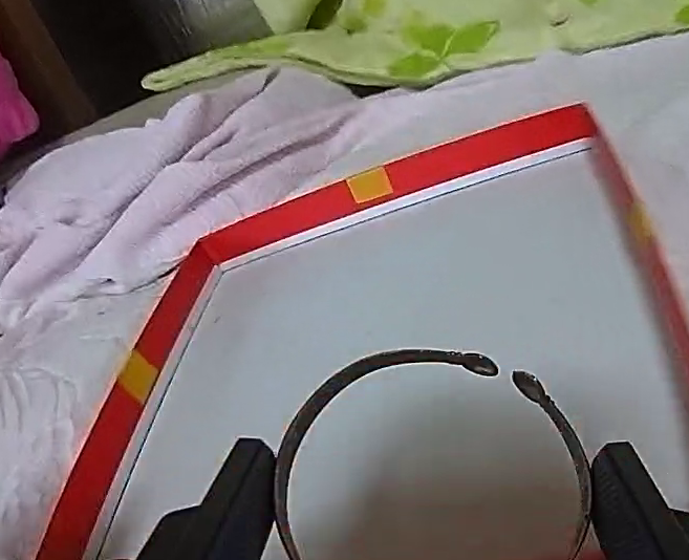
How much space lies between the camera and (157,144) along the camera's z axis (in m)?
0.53

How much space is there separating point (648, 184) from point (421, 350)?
0.496 feet

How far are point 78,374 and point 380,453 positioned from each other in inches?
10.76

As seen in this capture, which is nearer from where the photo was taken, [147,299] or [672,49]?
[672,49]

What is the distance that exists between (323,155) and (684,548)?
47.3 cm

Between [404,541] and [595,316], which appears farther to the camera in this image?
[595,316]

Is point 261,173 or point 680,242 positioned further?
point 261,173

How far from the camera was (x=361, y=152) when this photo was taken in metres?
0.51

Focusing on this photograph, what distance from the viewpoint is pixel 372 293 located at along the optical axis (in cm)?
32.2

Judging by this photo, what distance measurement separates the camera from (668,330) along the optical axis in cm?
21.8

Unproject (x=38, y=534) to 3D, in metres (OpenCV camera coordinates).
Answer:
(-0.171, 0.136, 0.305)

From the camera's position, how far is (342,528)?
22.2cm

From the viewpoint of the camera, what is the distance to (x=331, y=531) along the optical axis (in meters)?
0.22

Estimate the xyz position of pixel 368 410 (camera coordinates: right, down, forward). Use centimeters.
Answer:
(0.9, 5.3, 26.0)

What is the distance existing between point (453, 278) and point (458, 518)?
0.423ft

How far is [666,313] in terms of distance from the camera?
22.4cm

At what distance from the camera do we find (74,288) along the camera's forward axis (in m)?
0.57

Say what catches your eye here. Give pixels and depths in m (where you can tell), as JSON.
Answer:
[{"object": "red box", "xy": [366, 184], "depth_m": 0.387}, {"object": "thin open metal bangle", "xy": [406, 357]}]
